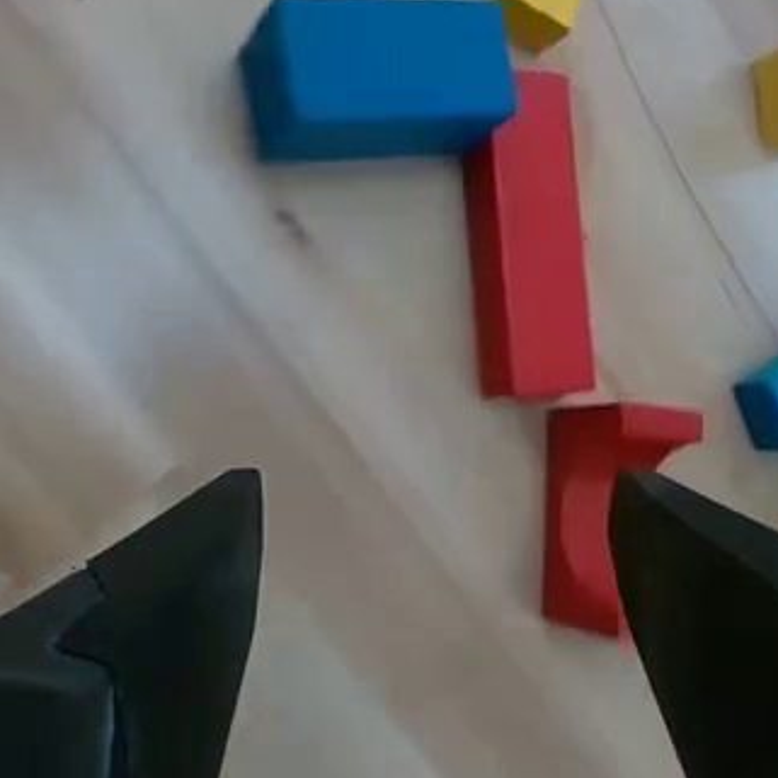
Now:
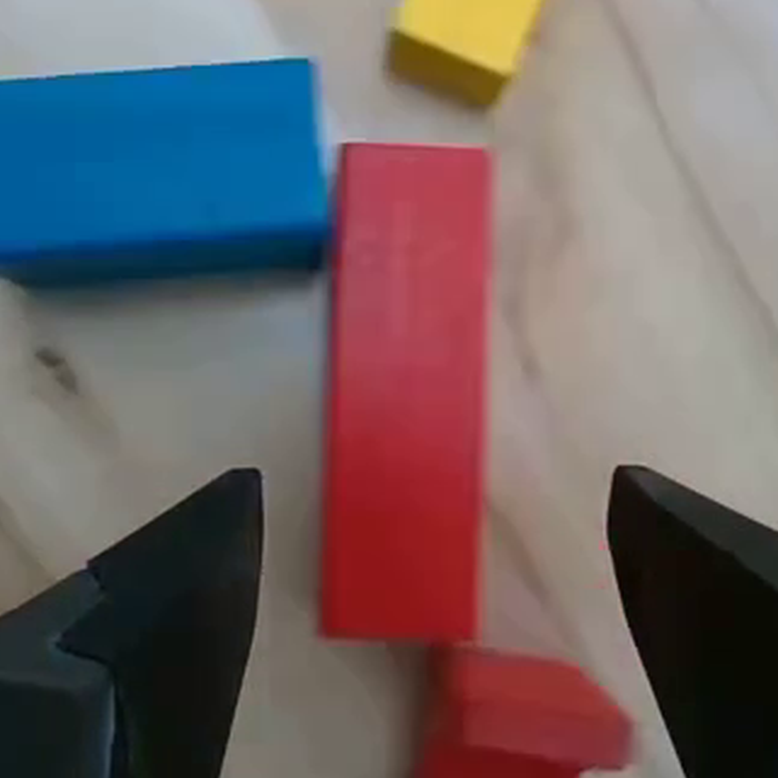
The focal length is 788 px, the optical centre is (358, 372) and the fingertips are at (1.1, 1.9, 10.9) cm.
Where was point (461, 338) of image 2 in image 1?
[565, 202]
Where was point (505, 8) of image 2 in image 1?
out of view
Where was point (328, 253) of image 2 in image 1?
[476, 144]
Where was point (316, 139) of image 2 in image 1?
[506, 57]
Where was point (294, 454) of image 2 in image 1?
[449, 290]
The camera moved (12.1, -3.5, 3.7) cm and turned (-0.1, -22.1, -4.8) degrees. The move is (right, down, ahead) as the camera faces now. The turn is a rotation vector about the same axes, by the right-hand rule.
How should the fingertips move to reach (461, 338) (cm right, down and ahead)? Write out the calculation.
In image 1: (565, 202)
Lens distortion: small
With the camera's turn undone = (565, 202) rotated by (0.1, 22.1, 4.8) degrees = (966, 201)
Parallax in x = 966 - 461 = 505 px
Pixels from centre = 966 - 358 = 608 px
Depth = (focal length * move right - pixels from centre * move ahead) / parallax = (788 * 12.1 - 608 * 3.7) / 505 = (9534.8 - 2249.6) / 505 = 7285.2 / 505 = 14.4 cm
Right of the camera = (x - centre x) * depth / focal length = (461 - 358) * 14.4 / 788 = 1.9 cm
Down from the camera = (y - centre y) * depth / focal length = (338 - 372) * 14.4 / 788 = -0.6 cm
From the fingertips = (right, down, depth) - fingertips = (1.9, -0.6, 14.4) - (1.1, 1.9, 10.9) = (0.8, -2.5, 3.5) cm
Would closing now pinch that exact spot? no
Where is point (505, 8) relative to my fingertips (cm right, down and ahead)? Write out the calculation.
In image 1: out of view, so can't triangulate
Depth by eye ≈ 14.7 cm
Right of the camera = (x - centre x) * depth / focal length = (505 - 358) * 14.7 / 788 = 2.7 cm
Down from the camera = (y - centre y) * depth / focal length = (8 - 372) * 14.7 / 788 = -6.8 cm
From the fingertips = (right, down, depth) - fingertips = (2.7, -6.8, 14.7) - (1.1, 1.9, 10.9) = (1.6, -8.7, 3.8) cm
Would closing now pinch that exact spot? no
